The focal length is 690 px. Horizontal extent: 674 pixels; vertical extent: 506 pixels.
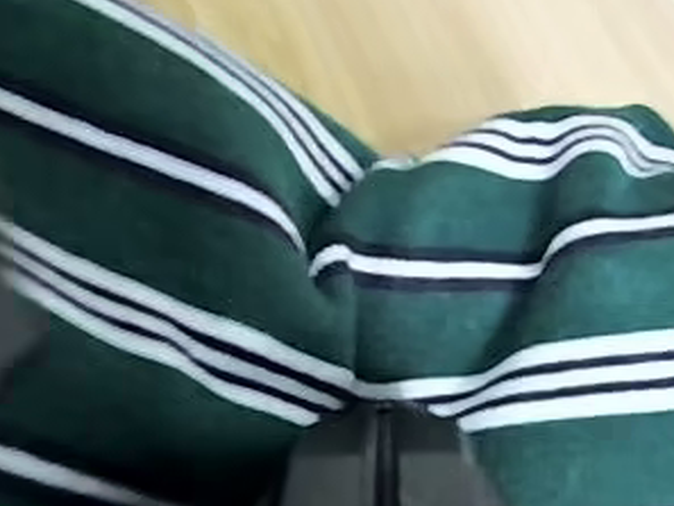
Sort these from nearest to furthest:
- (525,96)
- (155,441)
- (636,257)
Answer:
(155,441)
(636,257)
(525,96)

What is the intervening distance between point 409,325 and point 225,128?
0.130 feet

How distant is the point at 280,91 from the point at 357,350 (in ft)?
0.155

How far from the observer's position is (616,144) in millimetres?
133

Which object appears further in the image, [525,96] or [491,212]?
[525,96]

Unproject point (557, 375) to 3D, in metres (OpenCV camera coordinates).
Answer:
(0.034, 0.019, 0.105)

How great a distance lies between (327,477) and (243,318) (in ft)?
0.099

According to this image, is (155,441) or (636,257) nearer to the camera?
(155,441)

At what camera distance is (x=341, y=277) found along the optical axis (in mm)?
105

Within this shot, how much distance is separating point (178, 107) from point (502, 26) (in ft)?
0.375

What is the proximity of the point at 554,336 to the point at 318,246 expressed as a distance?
0.040 metres

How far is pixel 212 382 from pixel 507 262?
5.3 centimetres

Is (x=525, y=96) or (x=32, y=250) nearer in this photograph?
(x=32, y=250)

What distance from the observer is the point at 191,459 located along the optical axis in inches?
3.26

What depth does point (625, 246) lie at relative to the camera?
0.117 metres

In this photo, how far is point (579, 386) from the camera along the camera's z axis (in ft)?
0.345

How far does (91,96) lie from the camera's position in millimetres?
99

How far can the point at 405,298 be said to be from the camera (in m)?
0.107

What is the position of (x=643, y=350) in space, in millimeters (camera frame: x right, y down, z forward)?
(49, 16, 110)

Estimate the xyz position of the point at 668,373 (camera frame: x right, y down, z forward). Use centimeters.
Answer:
(5.2, 1.9, 10.9)

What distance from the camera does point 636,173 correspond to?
13.0cm

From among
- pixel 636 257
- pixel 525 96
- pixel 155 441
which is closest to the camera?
pixel 155 441

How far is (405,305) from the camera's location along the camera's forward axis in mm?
106
